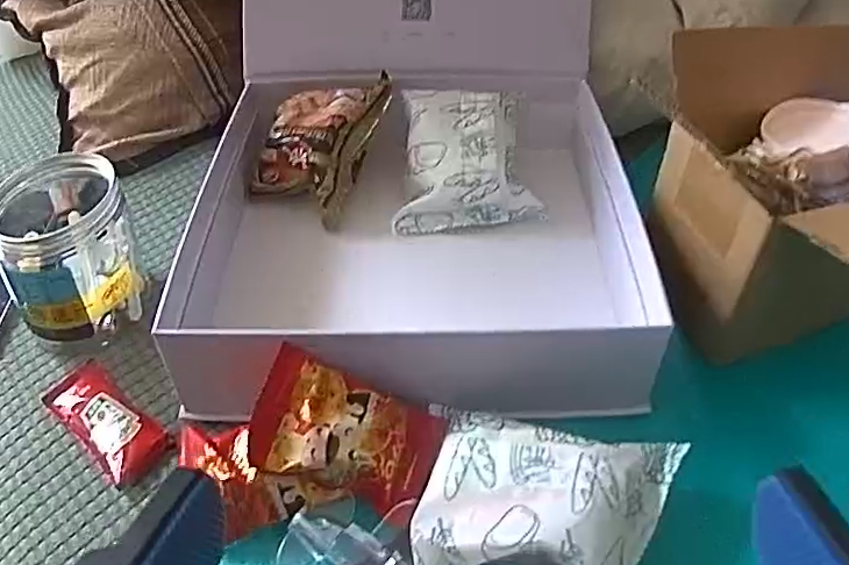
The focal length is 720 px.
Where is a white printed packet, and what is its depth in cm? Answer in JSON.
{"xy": [465, 134], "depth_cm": 40.8}
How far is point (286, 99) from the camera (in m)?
0.441
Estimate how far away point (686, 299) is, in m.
0.363
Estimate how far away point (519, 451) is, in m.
0.276
